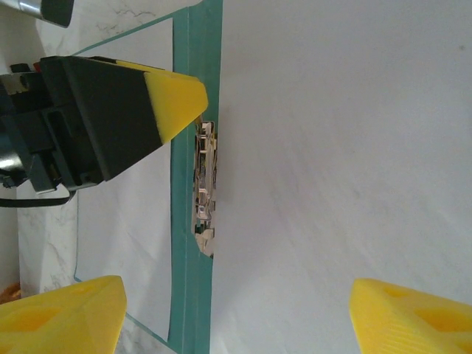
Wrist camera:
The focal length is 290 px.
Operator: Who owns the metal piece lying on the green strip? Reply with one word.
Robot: Unknown
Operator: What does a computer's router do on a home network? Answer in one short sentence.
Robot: It passes data between the devices at home and the internet.
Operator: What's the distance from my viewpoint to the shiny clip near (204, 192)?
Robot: Approx. 210 millimeters.
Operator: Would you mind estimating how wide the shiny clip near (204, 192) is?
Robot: Approx. 17 millimeters.
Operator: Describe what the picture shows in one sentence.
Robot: A black gripper with a yellow tip is next to a narrow metal piece on a green strip bordering a white surface, with two more yellow fingertips along the bottom edge.
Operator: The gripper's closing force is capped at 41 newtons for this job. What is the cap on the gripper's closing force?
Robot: 41 newtons
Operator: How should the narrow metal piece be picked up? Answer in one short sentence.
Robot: Grip it lightly across its narrow sides and lift it straight up.
